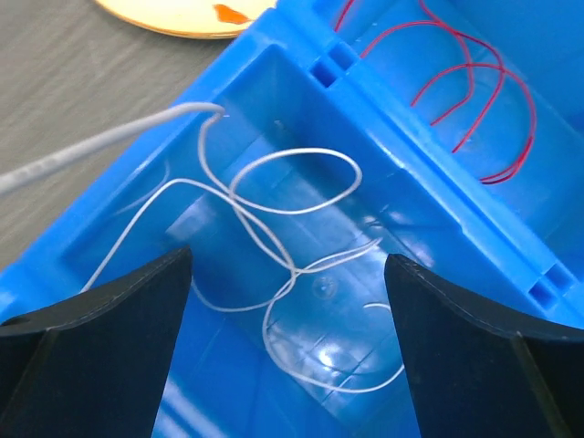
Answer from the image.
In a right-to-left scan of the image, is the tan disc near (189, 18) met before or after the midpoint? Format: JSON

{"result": "after"}

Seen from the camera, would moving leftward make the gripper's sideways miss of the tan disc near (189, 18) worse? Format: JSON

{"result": "no"}

